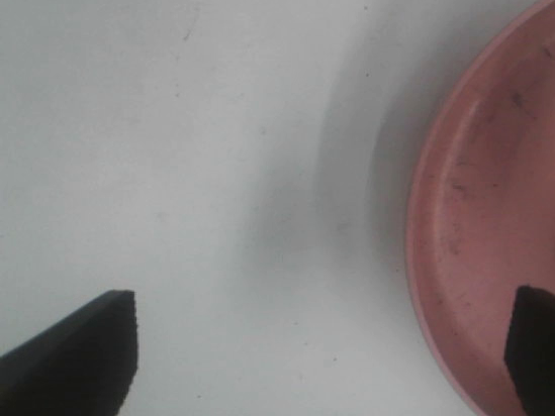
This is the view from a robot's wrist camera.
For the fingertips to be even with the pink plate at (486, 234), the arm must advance 93 mm.
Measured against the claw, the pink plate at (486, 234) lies right.
